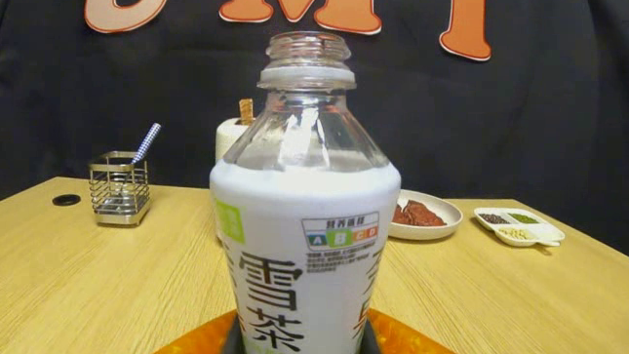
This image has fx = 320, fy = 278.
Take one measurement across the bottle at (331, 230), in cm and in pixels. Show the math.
Real span ≈ 4.8 cm
Edge pixels: (226, 249), (390, 221)
Apparent span = sqrt((390 - 226)^2 + (249 - 221)^2) = 166 px
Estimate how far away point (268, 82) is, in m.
0.090
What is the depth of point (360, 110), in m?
0.667
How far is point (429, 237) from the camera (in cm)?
42.5
